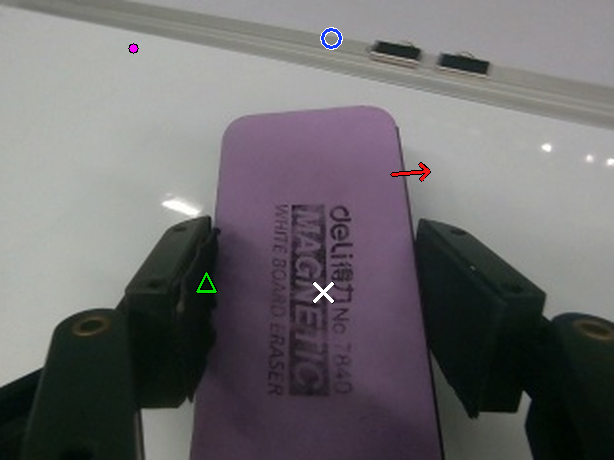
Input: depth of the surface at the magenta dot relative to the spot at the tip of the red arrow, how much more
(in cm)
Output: 3.7 cm.
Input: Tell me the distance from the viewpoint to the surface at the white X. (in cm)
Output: 8.5 cm.
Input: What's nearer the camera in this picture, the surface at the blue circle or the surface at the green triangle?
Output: The surface at the green triangle.
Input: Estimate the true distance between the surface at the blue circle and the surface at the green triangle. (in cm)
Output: 13.1 cm.
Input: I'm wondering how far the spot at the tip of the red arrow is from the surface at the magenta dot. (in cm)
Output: 13.9 cm.
